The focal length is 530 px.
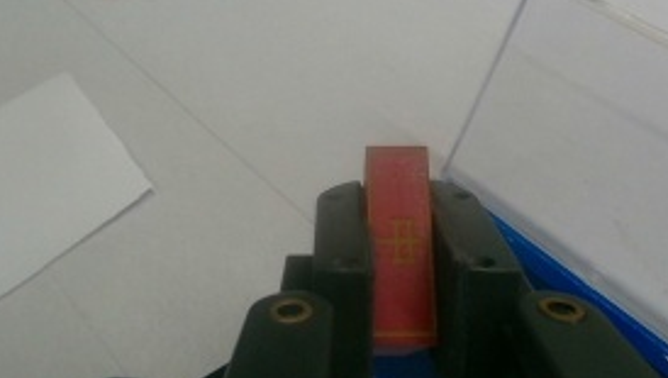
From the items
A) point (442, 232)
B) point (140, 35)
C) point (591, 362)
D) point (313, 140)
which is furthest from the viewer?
point (140, 35)

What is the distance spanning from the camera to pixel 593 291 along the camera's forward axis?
0.592 feet

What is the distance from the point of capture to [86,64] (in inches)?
11.21

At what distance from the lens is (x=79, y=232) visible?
0.750 feet

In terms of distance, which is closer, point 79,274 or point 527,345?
point 527,345

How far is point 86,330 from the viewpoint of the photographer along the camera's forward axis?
0.673 ft

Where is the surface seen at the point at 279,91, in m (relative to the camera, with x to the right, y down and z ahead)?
(-0.027, -0.048, 0.265)

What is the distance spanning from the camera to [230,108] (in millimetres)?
261

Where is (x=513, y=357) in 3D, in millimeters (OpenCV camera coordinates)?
(25, 23, 73)

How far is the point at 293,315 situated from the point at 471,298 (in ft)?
0.083

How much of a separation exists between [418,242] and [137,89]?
223mm

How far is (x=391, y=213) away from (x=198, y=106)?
19.2 centimetres

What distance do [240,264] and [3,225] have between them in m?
0.109

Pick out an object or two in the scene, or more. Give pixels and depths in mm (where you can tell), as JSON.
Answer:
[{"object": "blue case", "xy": [591, 298]}, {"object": "red block", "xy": [398, 240], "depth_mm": 91}]

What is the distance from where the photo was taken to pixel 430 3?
29.3 centimetres

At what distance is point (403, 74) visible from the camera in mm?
265

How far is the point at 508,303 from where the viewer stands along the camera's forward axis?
75 mm
